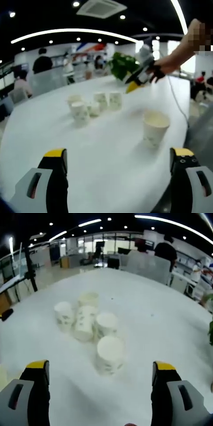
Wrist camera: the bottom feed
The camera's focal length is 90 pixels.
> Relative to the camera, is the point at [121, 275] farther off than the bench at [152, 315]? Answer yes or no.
Yes
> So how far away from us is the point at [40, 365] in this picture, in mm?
76 millimeters
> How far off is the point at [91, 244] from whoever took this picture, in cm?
403.9 centimeters
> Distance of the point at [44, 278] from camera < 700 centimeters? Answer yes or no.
Yes
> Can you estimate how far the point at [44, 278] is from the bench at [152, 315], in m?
4.470 meters
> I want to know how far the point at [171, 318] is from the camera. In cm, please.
36.0 centimeters
